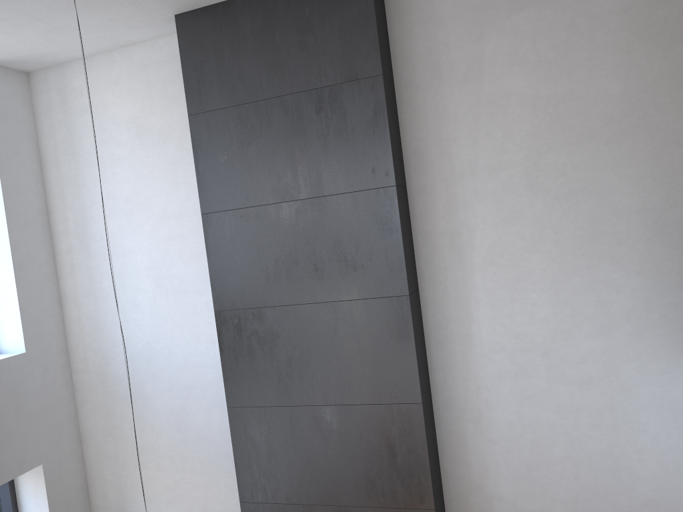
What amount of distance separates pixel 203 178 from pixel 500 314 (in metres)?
2.35

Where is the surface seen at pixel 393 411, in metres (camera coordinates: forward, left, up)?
(4.04, -0.35, -1.06)

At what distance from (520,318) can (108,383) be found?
11.6 feet

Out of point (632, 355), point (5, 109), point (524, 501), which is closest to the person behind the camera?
point (632, 355)

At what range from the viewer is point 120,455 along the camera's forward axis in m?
5.23

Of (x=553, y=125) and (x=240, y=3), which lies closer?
(x=553, y=125)

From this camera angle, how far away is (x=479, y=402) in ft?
13.7

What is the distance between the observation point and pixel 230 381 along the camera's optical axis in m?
4.44

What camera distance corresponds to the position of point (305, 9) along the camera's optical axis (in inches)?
158

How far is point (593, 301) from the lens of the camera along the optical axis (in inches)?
152

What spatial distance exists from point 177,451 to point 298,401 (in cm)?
146

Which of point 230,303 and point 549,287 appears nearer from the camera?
point 549,287

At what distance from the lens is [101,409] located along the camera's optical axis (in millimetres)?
5261

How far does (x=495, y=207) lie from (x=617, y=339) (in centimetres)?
117

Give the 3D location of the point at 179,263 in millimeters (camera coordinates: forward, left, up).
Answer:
(4878, 1339, -63)

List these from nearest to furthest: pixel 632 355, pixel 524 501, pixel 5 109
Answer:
pixel 632 355 → pixel 524 501 → pixel 5 109

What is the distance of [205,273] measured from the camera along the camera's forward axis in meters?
4.80

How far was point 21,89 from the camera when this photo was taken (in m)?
5.13

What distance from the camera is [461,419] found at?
4.22 metres

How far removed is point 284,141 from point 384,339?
154 centimetres

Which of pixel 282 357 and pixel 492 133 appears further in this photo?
pixel 282 357

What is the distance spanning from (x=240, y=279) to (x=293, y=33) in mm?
1778

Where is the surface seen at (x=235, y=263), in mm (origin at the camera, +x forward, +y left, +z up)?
(4345, 777, -56)
